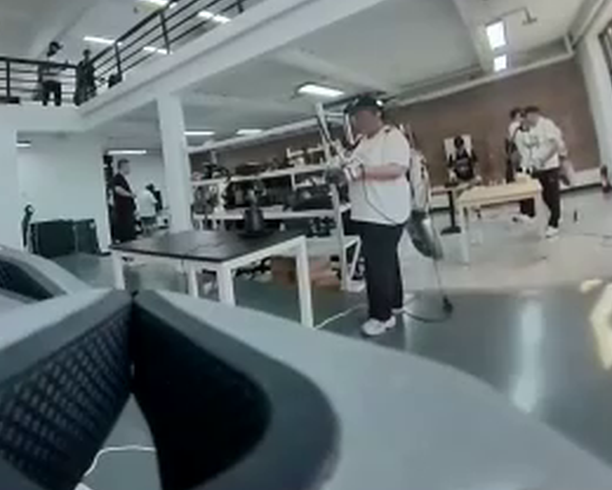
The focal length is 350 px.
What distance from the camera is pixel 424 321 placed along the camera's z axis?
104.87 inches

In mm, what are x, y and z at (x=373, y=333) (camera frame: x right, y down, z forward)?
(452, 584, 2648)

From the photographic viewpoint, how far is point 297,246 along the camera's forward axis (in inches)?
88.07

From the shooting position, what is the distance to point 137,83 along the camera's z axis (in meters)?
3.655

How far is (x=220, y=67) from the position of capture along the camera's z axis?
3.193 metres

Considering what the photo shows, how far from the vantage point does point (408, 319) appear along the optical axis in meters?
2.755

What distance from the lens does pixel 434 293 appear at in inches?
125.35

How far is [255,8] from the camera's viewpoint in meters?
2.761

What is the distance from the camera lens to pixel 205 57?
3.211 metres

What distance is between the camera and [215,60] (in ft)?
10.446
